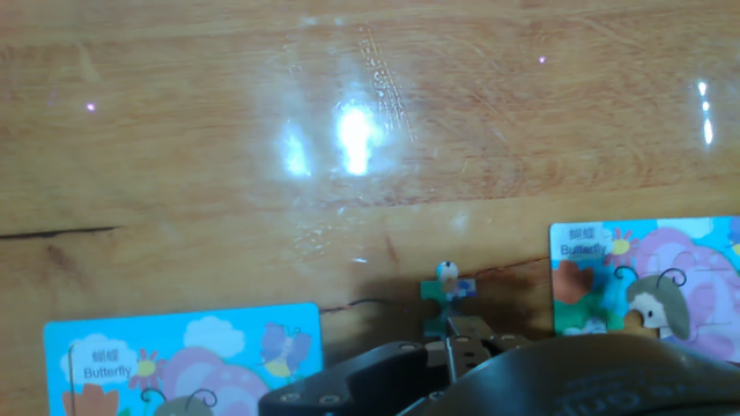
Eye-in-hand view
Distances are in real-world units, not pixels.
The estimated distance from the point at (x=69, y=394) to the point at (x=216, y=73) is 8 inches.
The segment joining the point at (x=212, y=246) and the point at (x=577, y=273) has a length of 8 inches.
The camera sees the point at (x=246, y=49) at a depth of 11 inches.
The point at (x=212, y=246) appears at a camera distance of 11 inches.
